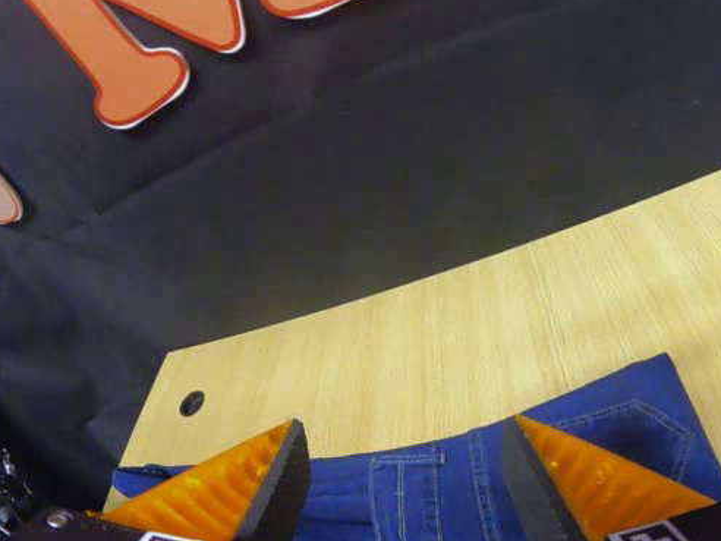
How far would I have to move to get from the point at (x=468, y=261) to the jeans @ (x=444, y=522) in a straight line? 13.4 inches
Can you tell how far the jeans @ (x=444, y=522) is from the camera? 10.9 inches
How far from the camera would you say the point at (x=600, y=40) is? 11.8 inches
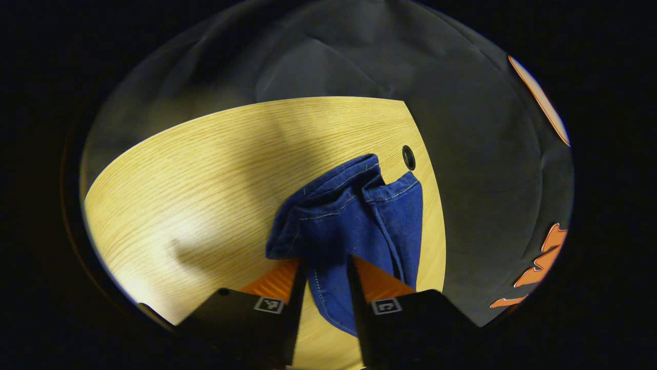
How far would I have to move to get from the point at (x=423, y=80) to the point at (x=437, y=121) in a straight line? 5.3 inches
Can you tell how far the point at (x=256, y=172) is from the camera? 5.0 inches
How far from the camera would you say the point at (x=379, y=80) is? 14.7 inches
